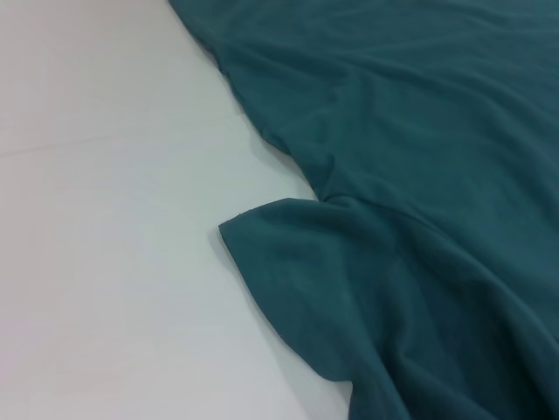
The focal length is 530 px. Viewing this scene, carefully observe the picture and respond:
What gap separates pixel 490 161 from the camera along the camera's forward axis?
0.35 meters

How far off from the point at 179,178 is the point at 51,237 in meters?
0.08

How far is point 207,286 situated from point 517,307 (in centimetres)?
15.1

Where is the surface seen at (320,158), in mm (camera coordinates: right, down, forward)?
(30, -35, 348)

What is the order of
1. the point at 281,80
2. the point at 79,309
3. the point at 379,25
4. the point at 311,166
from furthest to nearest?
the point at 379,25, the point at 281,80, the point at 311,166, the point at 79,309

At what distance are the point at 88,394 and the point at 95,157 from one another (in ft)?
0.55

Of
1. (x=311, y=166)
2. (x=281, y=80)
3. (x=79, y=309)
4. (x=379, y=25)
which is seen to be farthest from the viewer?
(x=379, y=25)

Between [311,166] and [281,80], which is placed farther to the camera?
[281,80]

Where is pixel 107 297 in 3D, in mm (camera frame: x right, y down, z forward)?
(-80, 41, 259)

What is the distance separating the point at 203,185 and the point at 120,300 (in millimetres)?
95

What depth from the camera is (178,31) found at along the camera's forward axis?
0.49m

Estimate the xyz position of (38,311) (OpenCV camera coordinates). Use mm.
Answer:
(-110, 46, 252)

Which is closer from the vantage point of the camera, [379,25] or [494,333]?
[494,333]

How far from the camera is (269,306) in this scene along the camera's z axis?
0.849ft

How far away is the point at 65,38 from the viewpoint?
0.47m

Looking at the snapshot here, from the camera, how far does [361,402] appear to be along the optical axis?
0.23 m

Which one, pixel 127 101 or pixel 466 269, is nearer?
pixel 466 269

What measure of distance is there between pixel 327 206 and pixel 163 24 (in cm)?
29.1

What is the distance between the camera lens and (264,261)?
28.0cm

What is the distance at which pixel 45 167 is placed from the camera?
33.2 cm

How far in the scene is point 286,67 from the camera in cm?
43.8

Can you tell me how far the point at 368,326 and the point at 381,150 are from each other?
14.2 cm

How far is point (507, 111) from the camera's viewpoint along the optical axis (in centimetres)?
40.1
